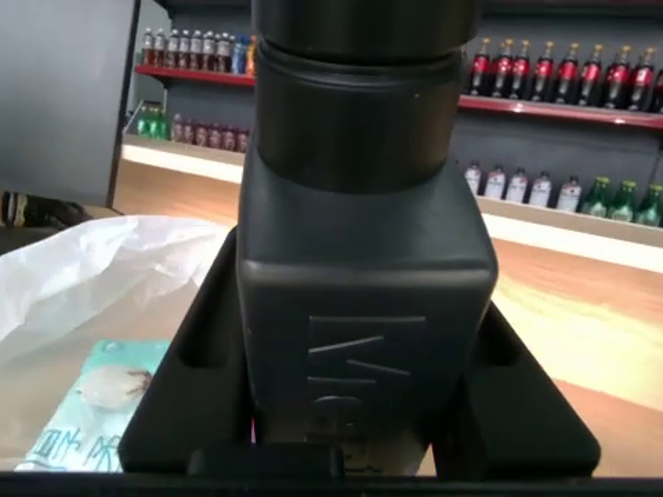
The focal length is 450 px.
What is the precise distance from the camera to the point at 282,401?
78 mm

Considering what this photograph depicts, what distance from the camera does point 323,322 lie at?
0.214 ft

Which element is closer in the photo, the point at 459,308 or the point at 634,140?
the point at 459,308

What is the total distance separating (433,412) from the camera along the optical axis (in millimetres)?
82

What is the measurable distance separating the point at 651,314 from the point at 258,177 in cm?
48.1

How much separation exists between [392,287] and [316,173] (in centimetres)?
2.1

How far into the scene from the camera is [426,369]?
73mm

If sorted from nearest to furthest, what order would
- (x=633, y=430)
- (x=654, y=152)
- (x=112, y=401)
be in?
(x=112, y=401)
(x=633, y=430)
(x=654, y=152)

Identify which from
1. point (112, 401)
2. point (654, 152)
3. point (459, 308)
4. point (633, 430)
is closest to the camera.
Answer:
point (459, 308)

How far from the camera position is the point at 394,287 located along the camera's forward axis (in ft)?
0.203

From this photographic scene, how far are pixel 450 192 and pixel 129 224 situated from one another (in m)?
0.261

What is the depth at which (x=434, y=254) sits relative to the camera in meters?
0.063

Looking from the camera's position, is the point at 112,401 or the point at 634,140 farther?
the point at 634,140

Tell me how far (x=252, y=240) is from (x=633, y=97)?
78.84 inches

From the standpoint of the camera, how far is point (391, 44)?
5.7cm

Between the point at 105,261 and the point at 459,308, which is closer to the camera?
the point at 459,308

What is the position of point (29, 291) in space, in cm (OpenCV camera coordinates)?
(-16.5, 2.4, 23.5)

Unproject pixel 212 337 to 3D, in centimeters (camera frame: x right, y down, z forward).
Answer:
(-2.3, 1.7, 8.7)

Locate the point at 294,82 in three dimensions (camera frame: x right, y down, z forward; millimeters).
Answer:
(-5, -23, 61)

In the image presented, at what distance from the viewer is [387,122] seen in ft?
0.207

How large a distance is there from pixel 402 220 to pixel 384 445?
1.89 inches

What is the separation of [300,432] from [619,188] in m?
2.052

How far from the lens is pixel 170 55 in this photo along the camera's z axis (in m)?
2.170
